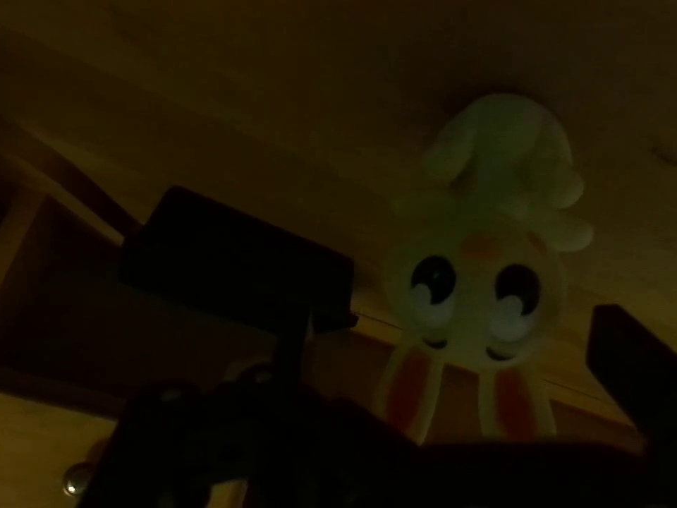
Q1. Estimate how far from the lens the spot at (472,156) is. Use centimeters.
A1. Roughly 18.6cm

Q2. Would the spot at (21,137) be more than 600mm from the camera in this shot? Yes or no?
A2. No

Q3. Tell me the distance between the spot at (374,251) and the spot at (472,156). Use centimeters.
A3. Roughly 20.5cm

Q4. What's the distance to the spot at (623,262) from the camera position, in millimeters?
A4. Roughly 297mm

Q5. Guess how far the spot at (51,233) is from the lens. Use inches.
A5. Roughly 17.0in

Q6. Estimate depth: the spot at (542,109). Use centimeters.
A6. Roughly 18.8cm

